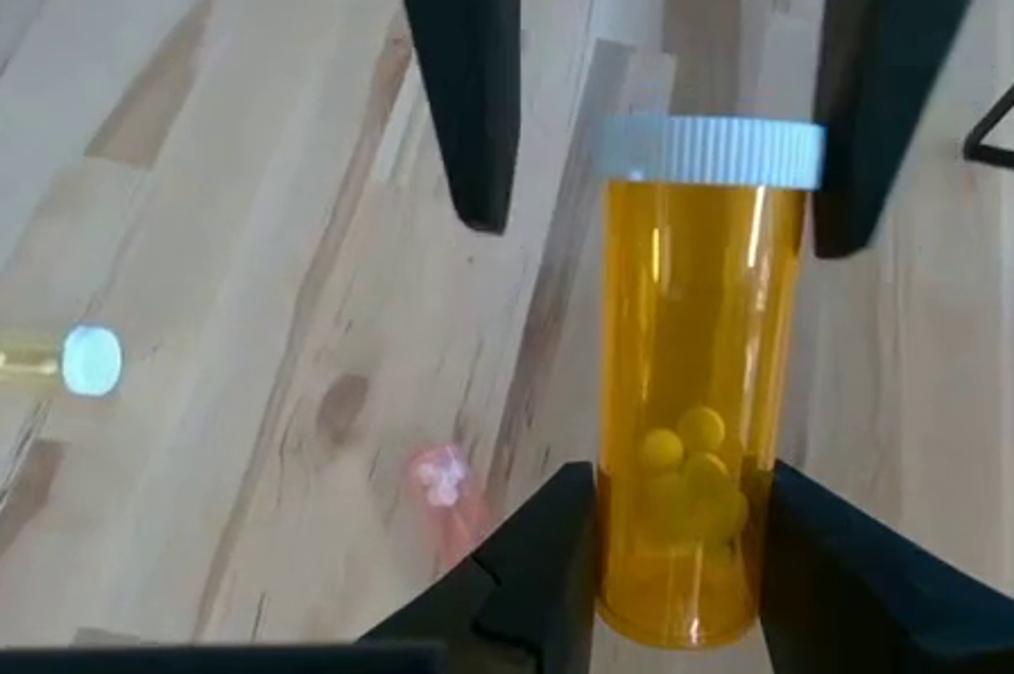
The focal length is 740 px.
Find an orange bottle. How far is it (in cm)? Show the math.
Pixel: (700, 387)
Endpoints: (709, 116), (709, 645)
Span in the image = 645 - 116 = 529 px
Real span: about 6.4 cm
Depth = focal length * real span / span in the image = 740 * 6.4 / 529 = 9.0 cm
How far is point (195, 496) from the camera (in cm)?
28.5
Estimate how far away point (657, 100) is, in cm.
37.3
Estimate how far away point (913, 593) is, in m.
0.07
